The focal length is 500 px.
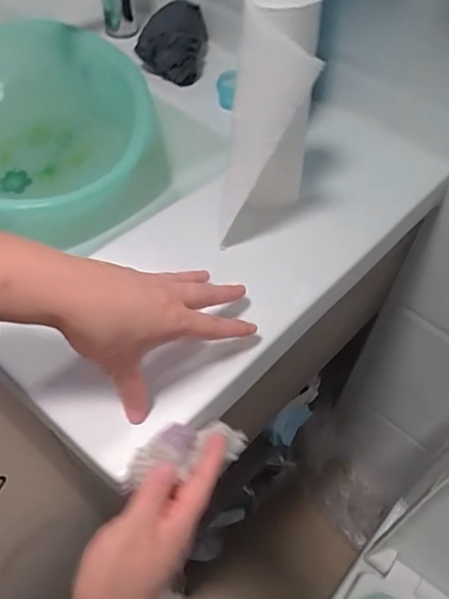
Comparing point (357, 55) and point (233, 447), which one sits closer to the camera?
point (233, 447)

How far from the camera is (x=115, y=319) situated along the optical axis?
1.049ft

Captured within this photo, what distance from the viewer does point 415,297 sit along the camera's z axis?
743mm

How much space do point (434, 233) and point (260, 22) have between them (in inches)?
14.19

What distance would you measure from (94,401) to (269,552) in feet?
3.00

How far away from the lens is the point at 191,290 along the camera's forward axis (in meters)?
0.39

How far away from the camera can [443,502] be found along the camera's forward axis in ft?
2.69

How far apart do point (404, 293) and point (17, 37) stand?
68.4 centimetres

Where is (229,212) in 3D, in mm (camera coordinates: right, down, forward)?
(5, -80, 480)

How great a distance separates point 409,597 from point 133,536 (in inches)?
21.94

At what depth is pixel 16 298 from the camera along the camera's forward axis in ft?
0.94

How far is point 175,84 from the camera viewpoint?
2.282 feet

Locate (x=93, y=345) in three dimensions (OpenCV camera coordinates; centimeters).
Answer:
(-8.3, 3.0, 31.9)

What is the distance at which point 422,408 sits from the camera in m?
0.90

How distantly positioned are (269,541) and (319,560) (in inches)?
4.71

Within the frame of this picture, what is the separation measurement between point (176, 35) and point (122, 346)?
1.622 ft

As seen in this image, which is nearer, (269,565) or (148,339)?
(148,339)

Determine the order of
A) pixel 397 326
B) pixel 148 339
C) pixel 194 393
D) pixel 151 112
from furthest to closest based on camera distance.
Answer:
pixel 397 326
pixel 151 112
pixel 194 393
pixel 148 339

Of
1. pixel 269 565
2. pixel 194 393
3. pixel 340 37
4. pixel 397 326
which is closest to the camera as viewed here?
pixel 194 393

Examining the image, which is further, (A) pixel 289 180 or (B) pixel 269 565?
(B) pixel 269 565

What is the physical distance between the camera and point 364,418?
39.14 inches

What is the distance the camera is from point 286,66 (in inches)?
15.99

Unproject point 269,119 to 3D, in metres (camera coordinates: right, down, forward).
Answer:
(0.038, -0.149, 0.433)
